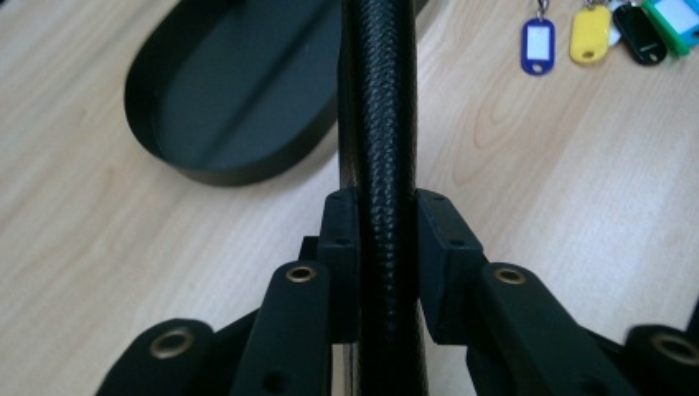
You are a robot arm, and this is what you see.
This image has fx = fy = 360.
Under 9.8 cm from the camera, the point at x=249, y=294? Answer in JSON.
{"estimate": false}
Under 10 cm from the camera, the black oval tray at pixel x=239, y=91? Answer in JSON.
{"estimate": false}
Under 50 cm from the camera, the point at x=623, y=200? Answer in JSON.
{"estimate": true}
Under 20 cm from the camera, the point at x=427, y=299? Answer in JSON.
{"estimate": true}
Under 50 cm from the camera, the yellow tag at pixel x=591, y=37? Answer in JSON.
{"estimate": true}
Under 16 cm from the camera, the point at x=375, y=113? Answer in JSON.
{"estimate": true}
